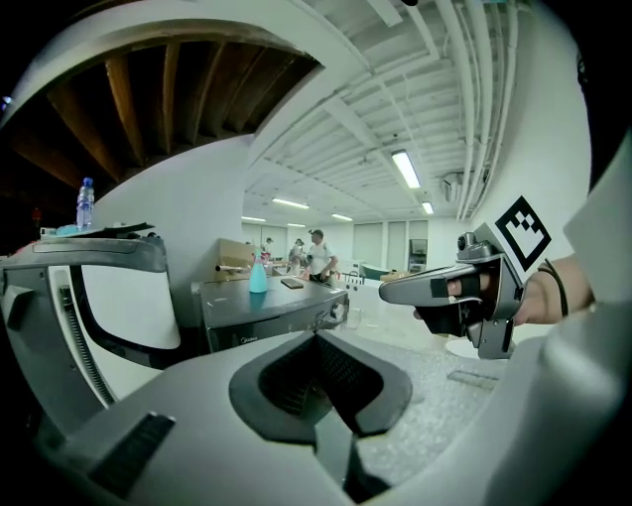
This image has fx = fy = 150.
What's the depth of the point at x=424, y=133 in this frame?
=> about 1.42 m
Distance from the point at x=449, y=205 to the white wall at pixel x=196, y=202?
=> about 6.06 m
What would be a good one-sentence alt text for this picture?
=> A fisheye view of a white-walled workspace shows a hand holding a gripper device with a black-and-white marker, while people stand in the background.
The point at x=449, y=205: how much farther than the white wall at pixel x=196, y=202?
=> about 2.38 m
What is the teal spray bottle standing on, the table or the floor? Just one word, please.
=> Table
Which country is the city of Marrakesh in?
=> Morocco
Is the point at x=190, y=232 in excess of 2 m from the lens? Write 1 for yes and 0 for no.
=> 0
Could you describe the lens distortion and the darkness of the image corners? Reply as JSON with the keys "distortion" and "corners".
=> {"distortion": "strong fisheye curve", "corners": "dark"}
